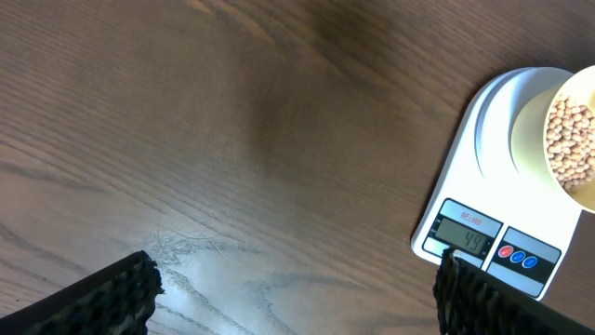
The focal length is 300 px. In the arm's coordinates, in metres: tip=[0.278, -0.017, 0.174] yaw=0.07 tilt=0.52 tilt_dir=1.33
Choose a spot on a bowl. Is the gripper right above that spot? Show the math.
Bowl: at (530, 127)
Going straight down, the gripper lands at: (264, 213)
Error right in the image ≈ 0.209 m
Error up in the image ≈ 0.075 m
Image right, in the arm's axes = (cos(yaw), sin(yaw)) = (cos(0.07), sin(0.07)) = (0.998, 0.070)
Image up, in the arm's axes = (-sin(yaw), cos(yaw)) = (-0.070, 0.998)
Move = error right × image right + error up × image up = 0.209 × (0.998, 0.070) + 0.075 × (-0.070, 0.998) = (0.203, 0.089) m
Goal = tip + move = (0.278, -0.017) + (0.203, 0.089) = (0.481, 0.072) m
Length of the move = √(0.203² + 0.089²) = 0.222 m
Lined up (within 0.02 m)? 0.222 ≥ 0.02, so no
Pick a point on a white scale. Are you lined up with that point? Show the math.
White scale: at (495, 217)
Going straight down, the gripper lands at: (264, 213)
Error right in the image ≈ 0.218 m
Error up in the image ≈ -0.003 m
Image right, in the arm's axes = (cos(yaw), sin(yaw)) = (cos(0.07), sin(0.07)) = (0.998, 0.070)
Image up, in the arm's axes = (-sin(yaw), cos(yaw)) = (-0.070, 0.998)
Move = error right × image right + error up × image up = 0.218 × (0.998, 0.070) + (-0.003) × (-0.070, 0.998) = (0.218, 0.012) m
Goal = tip + move = (0.278, -0.017) + (0.218, 0.012) = (0.496, -0.005) m
Length of the move = √(0.218² + 0.012²) = 0.218 m
Lined up (within 0.02 m)? 0.218 ≥ 0.02, so no
